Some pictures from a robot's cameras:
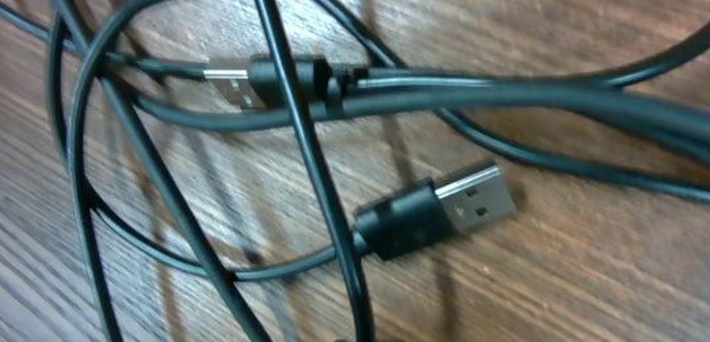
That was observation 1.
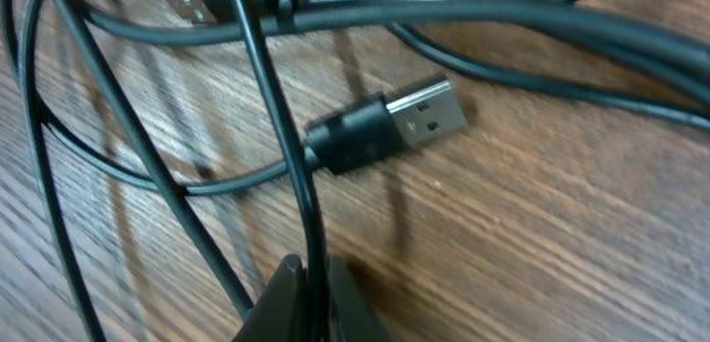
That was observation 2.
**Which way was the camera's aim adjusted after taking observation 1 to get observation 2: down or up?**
Down.

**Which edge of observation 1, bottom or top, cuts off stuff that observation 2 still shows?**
Bottom.

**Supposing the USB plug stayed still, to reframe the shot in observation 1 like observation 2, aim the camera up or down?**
Down.

